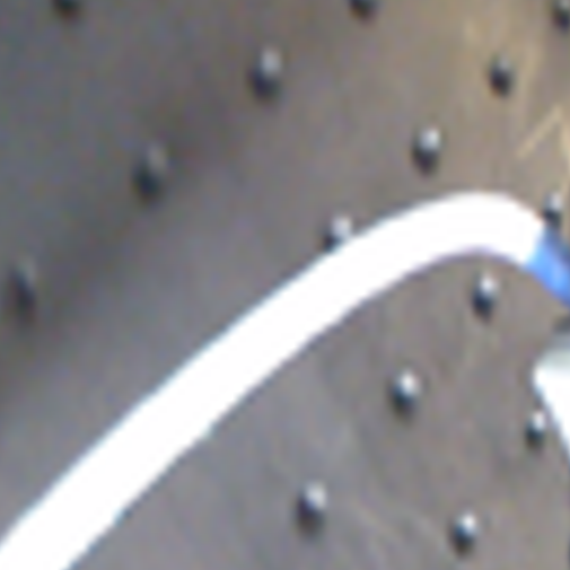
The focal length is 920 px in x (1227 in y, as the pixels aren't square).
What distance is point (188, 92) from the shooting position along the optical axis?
14.6cm

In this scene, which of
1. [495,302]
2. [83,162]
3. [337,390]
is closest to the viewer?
[83,162]

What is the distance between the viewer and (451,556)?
16.8 cm

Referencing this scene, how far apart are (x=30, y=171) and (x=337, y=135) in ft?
0.180

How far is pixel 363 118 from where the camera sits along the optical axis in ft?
0.536

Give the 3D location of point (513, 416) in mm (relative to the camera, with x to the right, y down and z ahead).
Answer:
(45, 20, 178)

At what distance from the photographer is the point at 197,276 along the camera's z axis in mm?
145

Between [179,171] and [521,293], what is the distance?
7.6cm

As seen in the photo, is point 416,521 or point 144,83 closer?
point 144,83

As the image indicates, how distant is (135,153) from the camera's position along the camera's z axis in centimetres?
14.0

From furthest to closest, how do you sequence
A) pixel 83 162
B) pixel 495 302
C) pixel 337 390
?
pixel 495 302 → pixel 337 390 → pixel 83 162

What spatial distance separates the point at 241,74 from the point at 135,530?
0.189 feet

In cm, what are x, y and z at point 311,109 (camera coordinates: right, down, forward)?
(0.4, -2.3, 15.8)

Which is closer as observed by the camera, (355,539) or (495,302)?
(355,539)

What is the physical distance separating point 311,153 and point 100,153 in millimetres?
38

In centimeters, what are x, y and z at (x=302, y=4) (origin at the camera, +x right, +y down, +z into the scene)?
(0.3, -3.7, 15.8)

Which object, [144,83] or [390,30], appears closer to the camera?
[144,83]

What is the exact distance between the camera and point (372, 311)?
162 millimetres

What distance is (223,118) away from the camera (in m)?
0.149

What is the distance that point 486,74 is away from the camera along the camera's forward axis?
180mm

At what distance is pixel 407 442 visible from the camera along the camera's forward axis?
164mm

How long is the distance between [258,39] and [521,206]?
0.063 metres
